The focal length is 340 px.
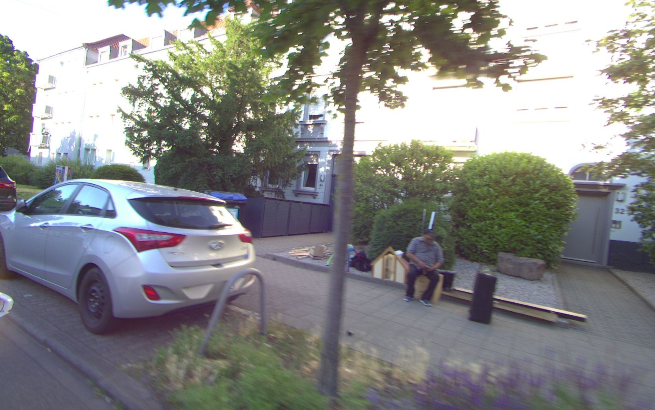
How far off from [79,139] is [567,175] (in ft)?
116

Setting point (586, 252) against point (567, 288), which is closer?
point (567, 288)

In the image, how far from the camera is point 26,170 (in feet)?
98.6

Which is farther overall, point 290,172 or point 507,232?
point 290,172

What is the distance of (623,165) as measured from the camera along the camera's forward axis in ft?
23.3

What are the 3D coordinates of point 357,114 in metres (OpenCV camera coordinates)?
(0.21, -0.72, 2.54)

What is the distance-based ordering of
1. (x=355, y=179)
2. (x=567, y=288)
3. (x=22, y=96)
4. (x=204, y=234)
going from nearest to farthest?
1. (x=355, y=179)
2. (x=204, y=234)
3. (x=567, y=288)
4. (x=22, y=96)

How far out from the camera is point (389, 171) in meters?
9.78

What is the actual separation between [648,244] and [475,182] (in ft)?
14.5

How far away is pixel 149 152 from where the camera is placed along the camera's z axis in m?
13.0

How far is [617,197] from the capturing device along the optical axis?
10.7 meters

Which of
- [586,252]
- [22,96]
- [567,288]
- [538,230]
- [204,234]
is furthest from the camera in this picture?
[22,96]

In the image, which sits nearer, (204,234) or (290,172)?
(204,234)

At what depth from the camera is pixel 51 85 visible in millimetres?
31658

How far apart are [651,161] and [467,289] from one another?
6.10m

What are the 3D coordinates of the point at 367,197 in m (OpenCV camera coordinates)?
(1.07, -0.45, 9.47)

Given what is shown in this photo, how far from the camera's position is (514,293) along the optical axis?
22.2ft

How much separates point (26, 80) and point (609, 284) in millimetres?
47862

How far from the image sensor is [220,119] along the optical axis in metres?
11.1

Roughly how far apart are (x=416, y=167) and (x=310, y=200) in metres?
8.18

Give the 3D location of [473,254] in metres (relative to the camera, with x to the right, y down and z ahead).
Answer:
(4.18, 1.11, 9.75)

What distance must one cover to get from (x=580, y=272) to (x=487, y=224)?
3.46 m

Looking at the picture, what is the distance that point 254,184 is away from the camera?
1632 cm
